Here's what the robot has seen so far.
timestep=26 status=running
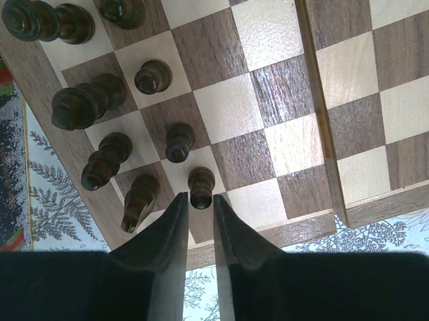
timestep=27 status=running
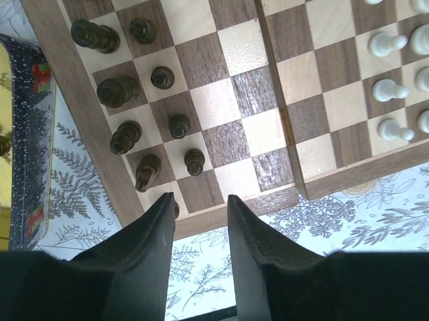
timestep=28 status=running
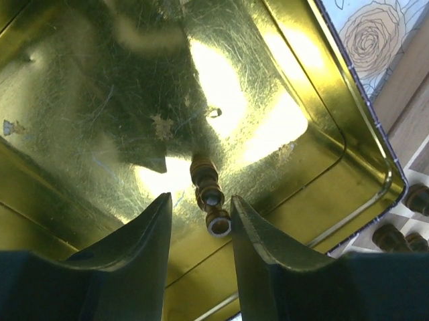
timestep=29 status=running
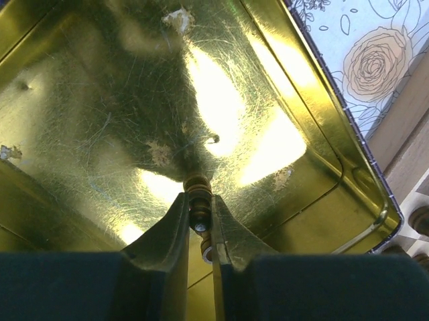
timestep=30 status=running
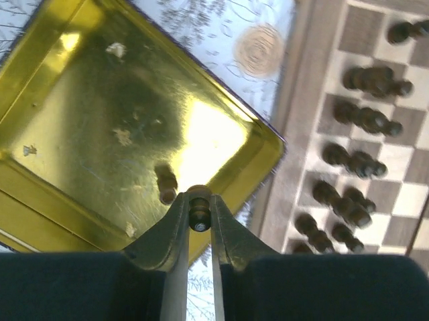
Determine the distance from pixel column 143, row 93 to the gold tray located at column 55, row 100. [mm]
64 millimeters
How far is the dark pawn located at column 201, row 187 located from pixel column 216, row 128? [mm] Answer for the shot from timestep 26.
33 millimeters
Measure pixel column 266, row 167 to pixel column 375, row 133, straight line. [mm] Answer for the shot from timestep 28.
67 millimeters
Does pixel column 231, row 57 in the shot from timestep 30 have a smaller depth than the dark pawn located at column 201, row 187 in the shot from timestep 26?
no
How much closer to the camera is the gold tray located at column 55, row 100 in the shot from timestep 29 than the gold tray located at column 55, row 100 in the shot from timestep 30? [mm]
81 millimeters
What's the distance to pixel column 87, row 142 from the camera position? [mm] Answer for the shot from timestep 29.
138 millimeters
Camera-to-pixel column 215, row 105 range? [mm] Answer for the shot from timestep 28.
151 millimeters
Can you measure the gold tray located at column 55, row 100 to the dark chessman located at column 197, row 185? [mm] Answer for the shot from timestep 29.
79 millimeters
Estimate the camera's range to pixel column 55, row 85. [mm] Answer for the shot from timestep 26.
144 millimeters
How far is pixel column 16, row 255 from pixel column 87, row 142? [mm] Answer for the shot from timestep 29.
114 millimeters
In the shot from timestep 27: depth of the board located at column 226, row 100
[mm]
205 millimeters
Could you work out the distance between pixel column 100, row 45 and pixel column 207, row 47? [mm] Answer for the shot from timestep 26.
52 millimeters
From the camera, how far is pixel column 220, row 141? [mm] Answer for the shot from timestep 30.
236 millimeters
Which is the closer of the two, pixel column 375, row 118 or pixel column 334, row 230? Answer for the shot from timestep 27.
pixel column 375, row 118
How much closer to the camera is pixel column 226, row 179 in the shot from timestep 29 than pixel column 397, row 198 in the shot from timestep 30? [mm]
89 millimeters
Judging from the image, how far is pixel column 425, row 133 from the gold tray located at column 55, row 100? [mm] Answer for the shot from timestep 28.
195 millimeters
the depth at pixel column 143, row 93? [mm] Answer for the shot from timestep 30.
217 millimeters
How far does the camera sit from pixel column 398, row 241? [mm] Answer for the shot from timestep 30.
264 millimeters
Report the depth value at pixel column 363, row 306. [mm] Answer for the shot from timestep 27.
32 millimeters
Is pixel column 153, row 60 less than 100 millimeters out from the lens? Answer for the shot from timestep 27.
no
